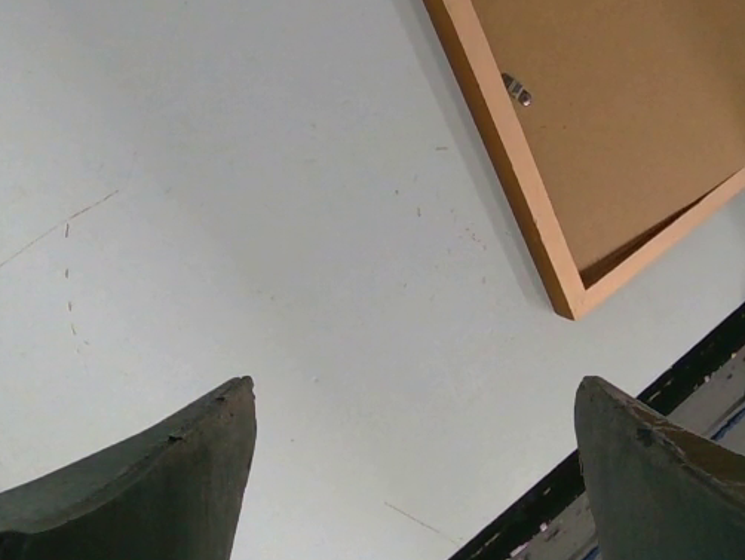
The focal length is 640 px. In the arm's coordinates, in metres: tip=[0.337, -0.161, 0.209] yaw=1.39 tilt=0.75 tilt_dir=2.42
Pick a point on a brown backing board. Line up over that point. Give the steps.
Brown backing board: at (671, 49)
Spot straight below the gripper: (244, 262)
Gap right in the picture ~ 0.275 m
Gap up in the picture ~ 0.117 m
Picture right, in the arm's axes = (cos(yaw), sin(yaw)) = (cos(1.39), sin(1.39)) = (0.180, 0.984)
Picture up, in the arm's axes = (-sin(yaw), cos(yaw)) = (-0.984, 0.180)
Move = gap right * picture right + gap up * picture up = 0.275 * (0.180, 0.984) + 0.117 * (-0.984, 0.180) = (-0.066, 0.292) m
Goal = tip + move = (0.337, -0.161) + (-0.066, 0.292) = (0.271, 0.131) m
Distance to move = sqrt((-0.066)**2 + 0.292**2) = 0.299 m
Lined up before the move (within 0.02 m)? 0.299 >= 0.02, so no
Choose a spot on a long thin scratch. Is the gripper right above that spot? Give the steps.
Long thin scratch: at (60, 223)
Spot straight below the gripper: (244, 262)
Gap right in the picture ~ -0.081 m
Gap up in the picture ~ 0.025 m
Picture right, in the arm's axes = (cos(yaw), sin(yaw)) = (cos(1.39), sin(1.39)) = (0.180, 0.984)
Picture up, in the arm's axes = (-sin(yaw), cos(yaw)) = (-0.984, 0.180)
Move = gap right * picture right + gap up * picture up = -0.081 * (0.180, 0.984) + 0.025 * (-0.984, 0.180) = (-0.039, -0.075) m
Goal = tip + move = (0.337, -0.161) + (-0.039, -0.075) = (0.298, -0.236) m
Distance to move = sqrt((-0.039)**2 + (-0.075)**2) = 0.085 m
Lined up (within 0.02 m)? 0.085 >= 0.02, so no
